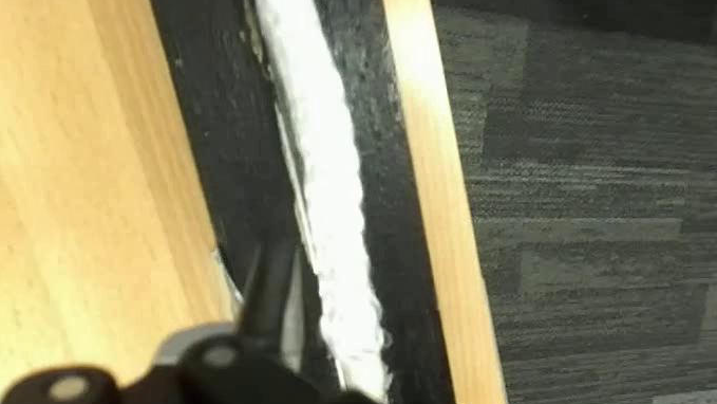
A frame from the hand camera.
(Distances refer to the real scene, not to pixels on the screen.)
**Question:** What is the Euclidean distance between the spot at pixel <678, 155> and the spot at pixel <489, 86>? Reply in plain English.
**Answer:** Just about 42.9 cm.

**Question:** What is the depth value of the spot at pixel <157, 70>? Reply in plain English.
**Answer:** The spot at pixel <157, 70> sits about 27.2 cm away.

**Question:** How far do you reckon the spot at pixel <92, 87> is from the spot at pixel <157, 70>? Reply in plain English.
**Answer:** ~2.2 cm

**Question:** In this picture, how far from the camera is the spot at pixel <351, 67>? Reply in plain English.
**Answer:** It's 23.8 cm away.

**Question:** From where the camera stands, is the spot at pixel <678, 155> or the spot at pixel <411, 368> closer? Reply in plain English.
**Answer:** The spot at pixel <411, 368> is nearer.

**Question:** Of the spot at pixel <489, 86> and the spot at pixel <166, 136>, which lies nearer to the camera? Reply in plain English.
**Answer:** The spot at pixel <166, 136>.

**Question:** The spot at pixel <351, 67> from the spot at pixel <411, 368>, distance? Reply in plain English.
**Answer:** Straight line: 10.2 cm.

